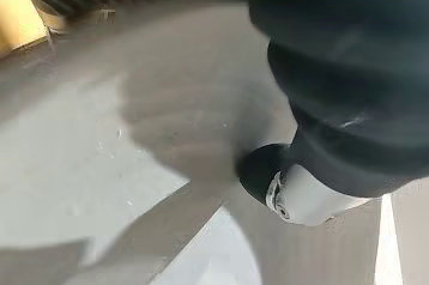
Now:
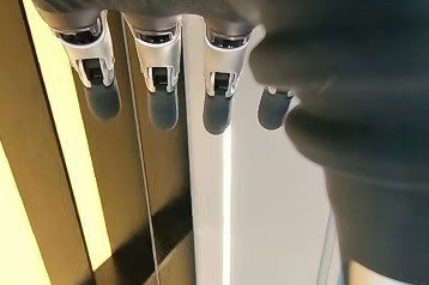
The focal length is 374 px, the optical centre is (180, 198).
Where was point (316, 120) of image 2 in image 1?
on the gripper
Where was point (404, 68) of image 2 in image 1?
on the gripper
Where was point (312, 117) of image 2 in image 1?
on the gripper
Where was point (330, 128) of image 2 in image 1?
on the gripper
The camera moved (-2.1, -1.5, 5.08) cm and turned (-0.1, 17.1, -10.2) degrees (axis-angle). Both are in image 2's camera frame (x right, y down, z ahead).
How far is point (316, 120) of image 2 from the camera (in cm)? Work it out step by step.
In image 1: it moves with the camera, so can't triangulate
Depth by eye ≈ 6.7 cm
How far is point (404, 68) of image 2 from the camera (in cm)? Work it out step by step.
In image 1: it moves with the camera, so can't triangulate
Depth by eye ≈ 5.5 cm
